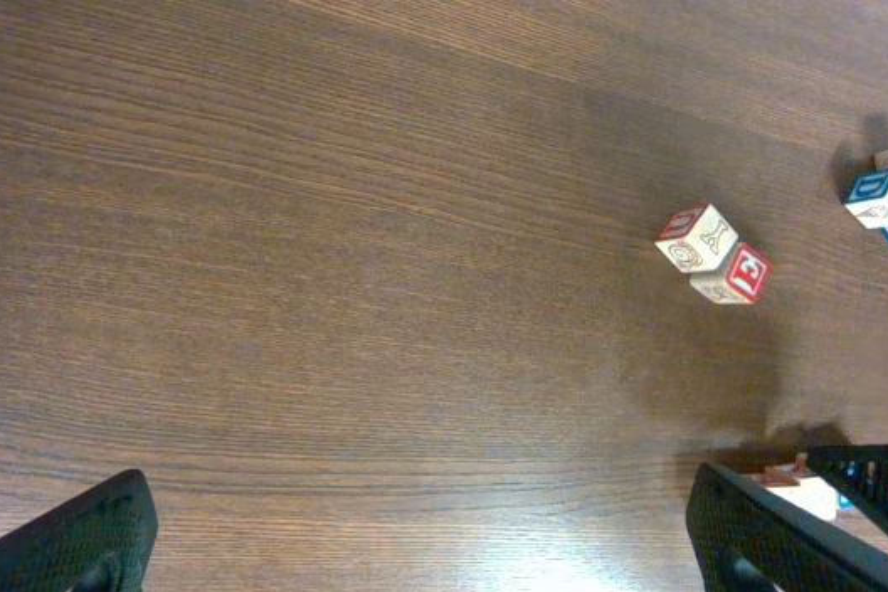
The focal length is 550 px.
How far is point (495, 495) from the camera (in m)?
0.33
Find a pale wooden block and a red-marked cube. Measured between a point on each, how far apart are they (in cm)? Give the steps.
Pale wooden block: at (698, 236), depth ~ 33.6 cm
Red-marked cube: at (732, 286), depth ~ 34.5 cm
Gap across the image ~ 4.0 cm
Depth gap = 34.5 - 33.6 = 0.9 cm
Straight-line distance = sqrt(gap across the image**2 + depth gap**2) = sqrt(4.0**2 + 0.9**2) = 4.1 cm
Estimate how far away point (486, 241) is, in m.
0.33
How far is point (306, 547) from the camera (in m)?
0.30
